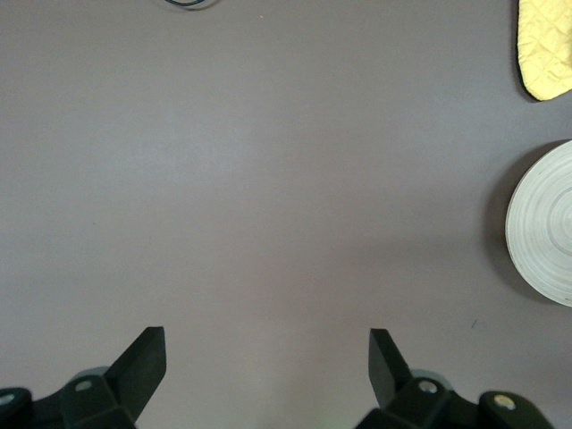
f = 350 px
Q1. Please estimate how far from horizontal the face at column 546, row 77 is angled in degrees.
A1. 3

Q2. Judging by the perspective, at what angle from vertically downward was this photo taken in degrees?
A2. 8

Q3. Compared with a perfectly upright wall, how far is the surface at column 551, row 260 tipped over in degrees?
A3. 78

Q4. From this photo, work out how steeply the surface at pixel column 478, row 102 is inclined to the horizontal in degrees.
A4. 0

